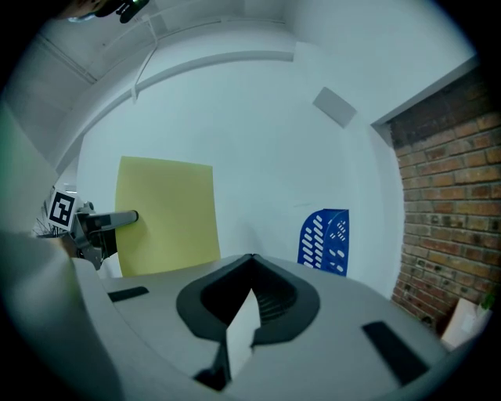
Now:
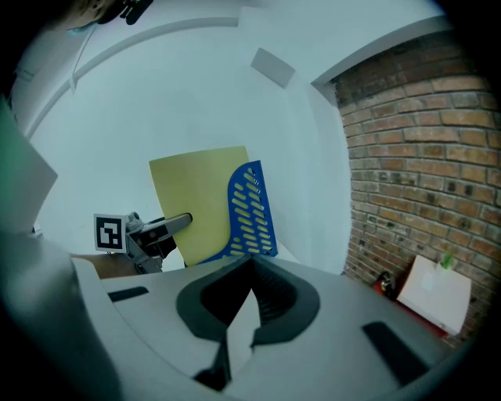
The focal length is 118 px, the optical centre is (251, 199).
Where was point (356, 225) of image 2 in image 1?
[404, 269]
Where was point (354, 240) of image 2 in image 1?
[400, 285]
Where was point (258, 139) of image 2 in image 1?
[321, 178]
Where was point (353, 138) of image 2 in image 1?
[408, 180]
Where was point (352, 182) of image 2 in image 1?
[405, 224]
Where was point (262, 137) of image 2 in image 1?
[325, 176]
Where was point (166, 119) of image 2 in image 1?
[233, 148]
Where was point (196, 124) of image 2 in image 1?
[263, 157]
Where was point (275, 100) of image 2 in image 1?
[336, 139]
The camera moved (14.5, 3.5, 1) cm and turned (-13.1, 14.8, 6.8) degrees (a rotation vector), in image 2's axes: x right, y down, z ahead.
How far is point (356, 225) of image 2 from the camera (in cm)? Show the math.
Match in image 1: (404, 269)
Lens distortion: too large to triangulate
Depth ≈ 55.9 cm
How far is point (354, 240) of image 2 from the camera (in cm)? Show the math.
Match in image 1: (400, 285)
Lens distortion: too large to triangulate
Depth ≈ 58.8 cm
